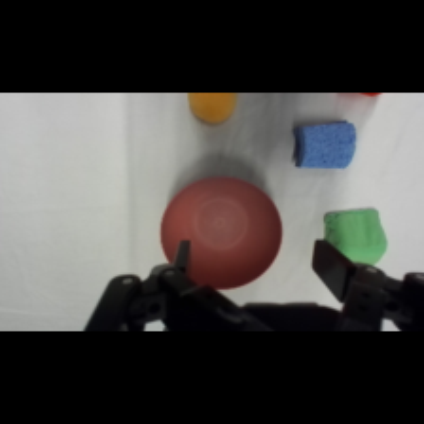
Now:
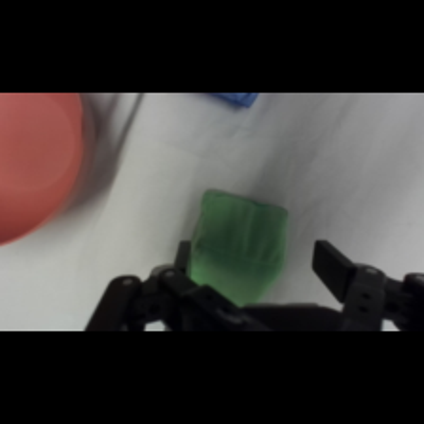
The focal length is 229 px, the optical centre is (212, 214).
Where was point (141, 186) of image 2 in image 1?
[286, 224]
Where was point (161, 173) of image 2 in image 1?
[296, 213]
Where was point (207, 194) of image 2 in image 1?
[327, 215]
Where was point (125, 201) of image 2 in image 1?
hidden
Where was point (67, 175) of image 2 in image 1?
[246, 232]
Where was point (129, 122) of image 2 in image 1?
[272, 194]
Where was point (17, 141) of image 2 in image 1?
[217, 224]
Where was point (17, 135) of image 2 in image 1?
[216, 221]
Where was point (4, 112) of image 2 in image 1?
[207, 212]
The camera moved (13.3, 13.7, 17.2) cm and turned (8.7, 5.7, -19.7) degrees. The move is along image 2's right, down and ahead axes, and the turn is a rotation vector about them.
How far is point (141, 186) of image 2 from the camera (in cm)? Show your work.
In image 1: (286, 224)
Lens distortion: small
Without the rotation = (286, 224) rotated by (-8.7, -5.7, 19.7) degrees = (250, 279)
Shift in x = 250 − 141 = 109 px
Pixels from centre = 250 − 212 = 38 px
Depth = (focal length × move right − pixels from centre × move ahead) / shift = (229 × 13.3 − 38 × 17.2) / 109 = (3045.7 − 653.6) / 109 = 2392.1 / 109 = 21.9 cm
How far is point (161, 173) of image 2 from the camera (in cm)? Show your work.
In image 1: (296, 213)
Lens distortion: small
Without the rotation = (296, 213) rotated by (-8.7, -5.7, 19.7) degrees = (262, 271)
Shift in x = 262 − 161 = 101 px
Pixels from centre = 262 − 212 = 50 px
Depth = (focal length × move right − pixels from centre × move ahead) / shift = (229 × 13.3 − 50 × 17.2) / 101 = (3045.7 − 860) / 101 = 2185.7 / 101 = 21.6 cm
